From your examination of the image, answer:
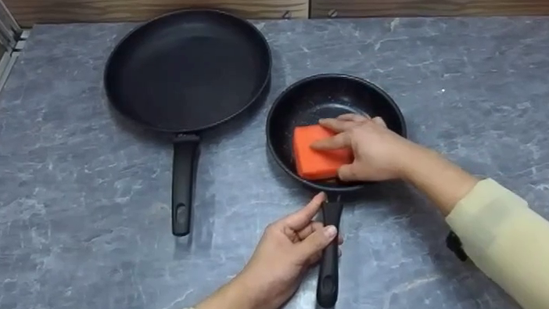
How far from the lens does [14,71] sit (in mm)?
800

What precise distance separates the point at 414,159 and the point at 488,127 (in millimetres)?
245

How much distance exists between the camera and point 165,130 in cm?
70.4

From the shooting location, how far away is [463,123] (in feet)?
2.268

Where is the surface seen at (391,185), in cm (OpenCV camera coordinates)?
(16.9, 4.4, 60.8)

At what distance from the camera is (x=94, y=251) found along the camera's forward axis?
0.614m

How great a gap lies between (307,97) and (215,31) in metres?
0.221

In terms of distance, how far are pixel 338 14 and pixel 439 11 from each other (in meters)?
0.204

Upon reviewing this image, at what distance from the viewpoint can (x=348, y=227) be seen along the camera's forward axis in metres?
0.613

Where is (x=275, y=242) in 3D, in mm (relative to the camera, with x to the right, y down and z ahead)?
(2, 108, 540)

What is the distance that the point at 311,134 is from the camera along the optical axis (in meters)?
0.670

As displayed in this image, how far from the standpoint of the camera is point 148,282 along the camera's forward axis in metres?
0.589

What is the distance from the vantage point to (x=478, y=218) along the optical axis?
46.0 cm

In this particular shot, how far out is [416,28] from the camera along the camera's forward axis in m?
0.804

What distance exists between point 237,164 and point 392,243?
0.257m

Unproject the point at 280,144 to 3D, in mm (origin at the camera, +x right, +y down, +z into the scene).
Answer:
(11, -16, 679)
